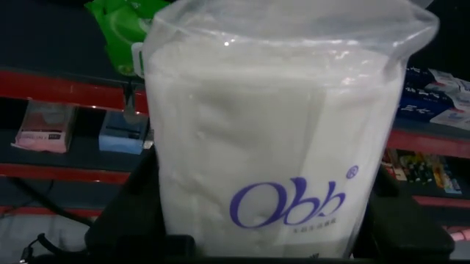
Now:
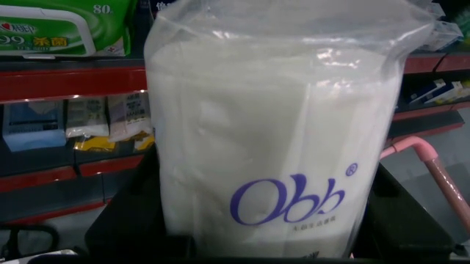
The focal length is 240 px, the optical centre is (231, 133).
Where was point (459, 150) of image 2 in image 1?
out of view
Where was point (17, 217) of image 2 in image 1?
[73, 207]
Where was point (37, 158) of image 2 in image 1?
[116, 160]
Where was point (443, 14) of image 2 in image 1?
out of view
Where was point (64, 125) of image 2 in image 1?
[144, 138]
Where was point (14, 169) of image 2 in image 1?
[97, 164]
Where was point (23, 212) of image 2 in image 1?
[78, 204]
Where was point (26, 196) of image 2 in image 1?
[84, 190]
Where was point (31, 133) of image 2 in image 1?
[118, 138]
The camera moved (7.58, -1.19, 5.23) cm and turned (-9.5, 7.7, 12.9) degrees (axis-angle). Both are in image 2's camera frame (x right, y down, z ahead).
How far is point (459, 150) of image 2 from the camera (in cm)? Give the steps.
Same point in image 1: out of view, so can't triangulate
Estimated depth ≈ 193.3 cm
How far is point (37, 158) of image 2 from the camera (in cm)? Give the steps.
Same point in image 1: (116, 160)
Lens distortion: small
Without the rotation = (116, 160) rotated by (9.5, -7.7, -12.9) degrees = (81, 151)
Disparity in x = 81 - 37 = 44 px
Pixels from centre = 81 - 231 = -150 px
Depth = (focal length × move right - pixels from centre × move ahead) / disparity = (240 × 7.58 - (-150) × 5.23) / 44 = (1819.2 - (-784.5)) / 44 = 2603.7 / 44 = 59.2 cm
